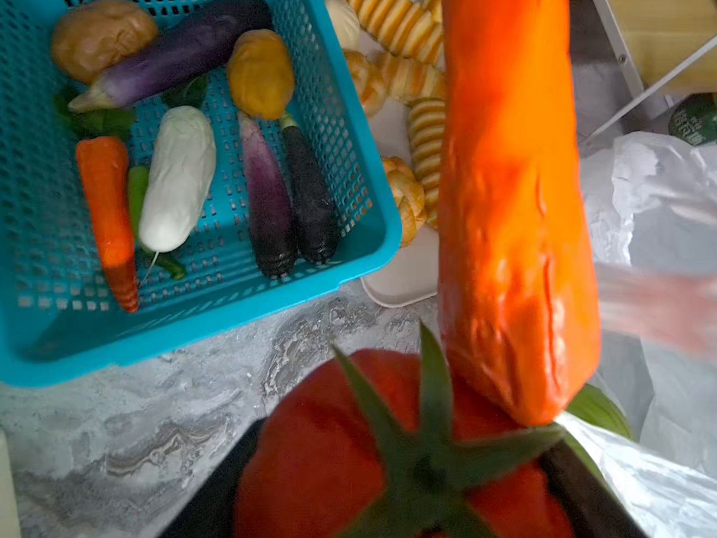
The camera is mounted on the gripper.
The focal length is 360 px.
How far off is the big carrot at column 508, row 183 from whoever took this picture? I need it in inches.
That's 2.7 inches.
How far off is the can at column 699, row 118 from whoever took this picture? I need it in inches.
That's 15.1 inches.
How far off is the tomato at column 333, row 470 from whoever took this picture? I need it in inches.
That's 2.7 inches.
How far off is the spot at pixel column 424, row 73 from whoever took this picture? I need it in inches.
That's 15.9 inches.
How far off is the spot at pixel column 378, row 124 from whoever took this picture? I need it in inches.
That's 16.3 inches.
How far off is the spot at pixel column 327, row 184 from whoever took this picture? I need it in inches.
That's 14.2 inches.
